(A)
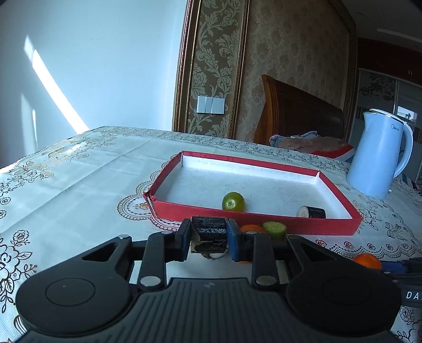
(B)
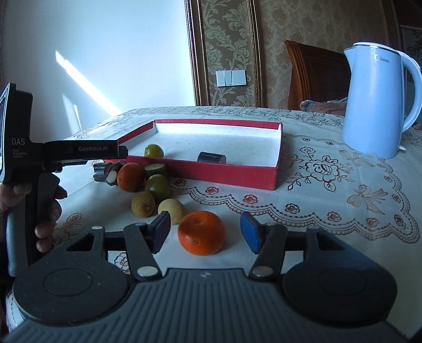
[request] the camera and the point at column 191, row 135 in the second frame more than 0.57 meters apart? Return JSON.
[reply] {"value": false}
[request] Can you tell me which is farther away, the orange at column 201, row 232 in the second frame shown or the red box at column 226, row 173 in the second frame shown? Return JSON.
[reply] {"value": "red box"}
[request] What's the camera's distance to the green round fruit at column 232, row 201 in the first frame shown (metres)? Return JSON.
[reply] {"value_m": 0.265}
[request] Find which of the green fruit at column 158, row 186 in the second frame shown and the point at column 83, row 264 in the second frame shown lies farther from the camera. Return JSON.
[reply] {"value": "green fruit at column 158, row 186 in the second frame shown"}
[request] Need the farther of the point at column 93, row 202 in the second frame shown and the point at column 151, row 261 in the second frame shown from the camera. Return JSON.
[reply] {"value": "point at column 93, row 202 in the second frame shown"}
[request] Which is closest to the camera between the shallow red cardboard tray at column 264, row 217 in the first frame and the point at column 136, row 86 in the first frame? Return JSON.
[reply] {"value": "shallow red cardboard tray at column 264, row 217 in the first frame"}
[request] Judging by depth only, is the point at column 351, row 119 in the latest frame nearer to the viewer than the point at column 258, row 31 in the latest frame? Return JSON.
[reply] {"value": true}
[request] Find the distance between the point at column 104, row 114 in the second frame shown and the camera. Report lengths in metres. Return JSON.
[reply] {"value_m": 0.991}
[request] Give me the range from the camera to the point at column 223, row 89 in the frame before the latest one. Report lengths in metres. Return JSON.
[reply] {"value_m": 1.030}
